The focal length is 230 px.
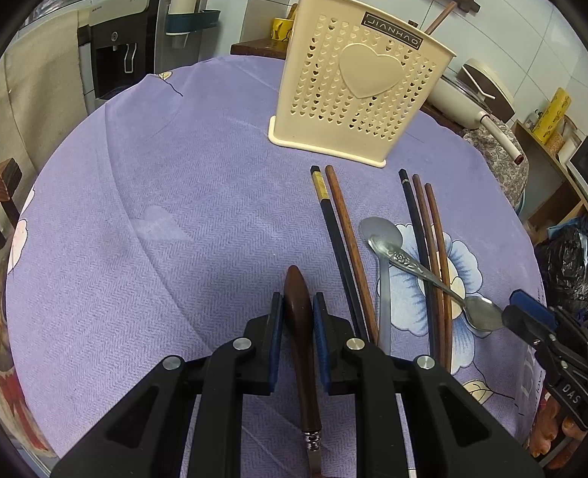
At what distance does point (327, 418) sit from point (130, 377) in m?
0.107

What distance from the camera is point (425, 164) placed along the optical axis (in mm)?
272

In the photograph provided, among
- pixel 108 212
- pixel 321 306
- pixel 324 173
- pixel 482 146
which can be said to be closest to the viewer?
pixel 321 306

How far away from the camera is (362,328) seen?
5.05 inches

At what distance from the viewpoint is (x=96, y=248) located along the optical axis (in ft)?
0.374

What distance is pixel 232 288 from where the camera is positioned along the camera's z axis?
127mm

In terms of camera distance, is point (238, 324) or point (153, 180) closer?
point (238, 324)

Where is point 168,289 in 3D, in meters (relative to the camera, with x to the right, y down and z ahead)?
(-0.071, 0.028, 0.116)

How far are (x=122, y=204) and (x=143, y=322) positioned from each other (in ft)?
0.298

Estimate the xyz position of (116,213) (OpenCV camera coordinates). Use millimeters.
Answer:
(-128, -18, 131)

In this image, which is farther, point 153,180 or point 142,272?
point 153,180

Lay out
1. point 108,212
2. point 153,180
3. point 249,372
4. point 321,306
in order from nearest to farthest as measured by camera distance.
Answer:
point 249,372, point 321,306, point 108,212, point 153,180

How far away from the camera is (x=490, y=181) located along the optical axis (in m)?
0.315

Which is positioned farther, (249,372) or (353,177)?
(353,177)

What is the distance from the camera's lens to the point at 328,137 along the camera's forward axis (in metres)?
0.210

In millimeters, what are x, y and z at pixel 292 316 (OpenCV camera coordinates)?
(-1, 41, 117)

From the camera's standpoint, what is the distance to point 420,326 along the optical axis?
13.9 cm

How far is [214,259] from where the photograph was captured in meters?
0.134

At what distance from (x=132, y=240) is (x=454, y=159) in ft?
1.495

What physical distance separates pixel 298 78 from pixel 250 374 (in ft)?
0.649

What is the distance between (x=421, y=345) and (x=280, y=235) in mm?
125

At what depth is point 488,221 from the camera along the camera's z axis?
23.8 centimetres

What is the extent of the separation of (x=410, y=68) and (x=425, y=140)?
0.230m
